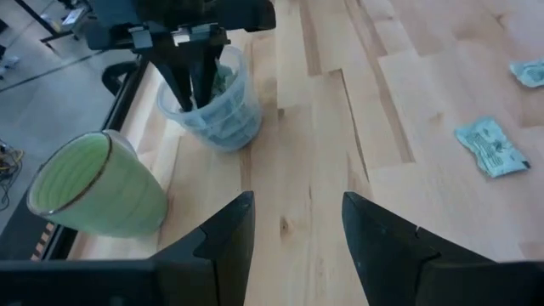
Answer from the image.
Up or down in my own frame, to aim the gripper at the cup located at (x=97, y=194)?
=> Down.
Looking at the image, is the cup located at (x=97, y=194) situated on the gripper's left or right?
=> Left.
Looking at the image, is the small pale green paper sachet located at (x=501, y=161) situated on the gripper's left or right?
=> Right.
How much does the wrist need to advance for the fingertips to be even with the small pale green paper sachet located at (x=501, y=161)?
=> 10.9 centimeters.
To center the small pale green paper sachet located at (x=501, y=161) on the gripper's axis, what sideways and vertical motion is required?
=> Right by 17.3 centimeters, down by 2.4 centimeters.
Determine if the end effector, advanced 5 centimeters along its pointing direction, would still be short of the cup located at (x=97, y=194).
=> Yes.
